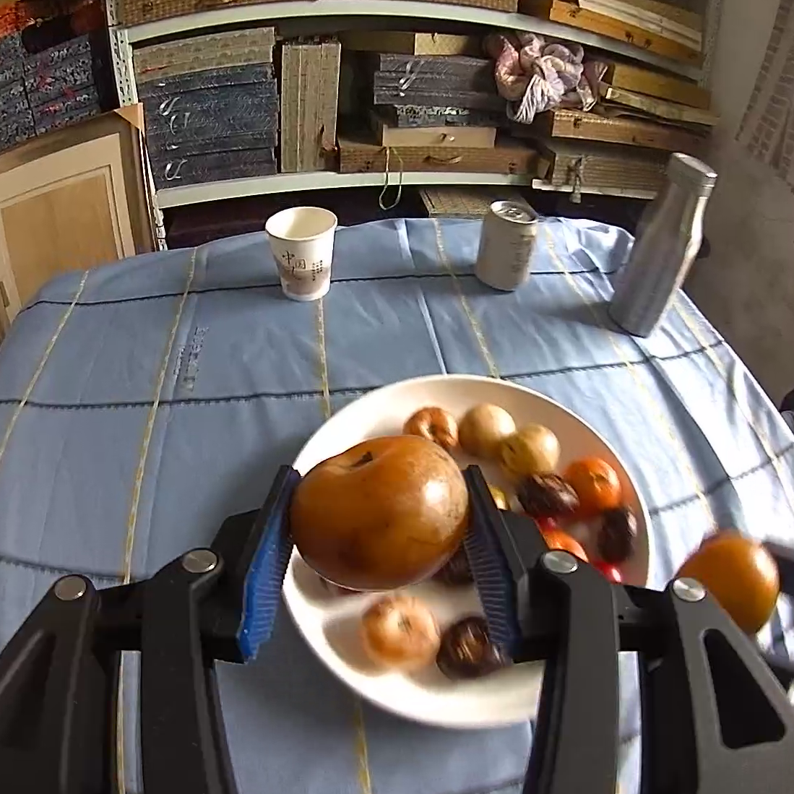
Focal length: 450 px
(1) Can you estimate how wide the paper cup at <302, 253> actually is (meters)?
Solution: 0.060m.
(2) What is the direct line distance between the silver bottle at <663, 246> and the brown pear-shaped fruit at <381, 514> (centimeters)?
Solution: 44.3cm.
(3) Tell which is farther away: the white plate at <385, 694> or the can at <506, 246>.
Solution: The can.
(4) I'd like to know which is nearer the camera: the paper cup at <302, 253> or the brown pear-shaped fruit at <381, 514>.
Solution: The brown pear-shaped fruit.
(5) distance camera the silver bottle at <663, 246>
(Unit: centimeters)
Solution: 38.2cm.
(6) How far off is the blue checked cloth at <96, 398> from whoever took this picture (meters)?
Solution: 0.361m.
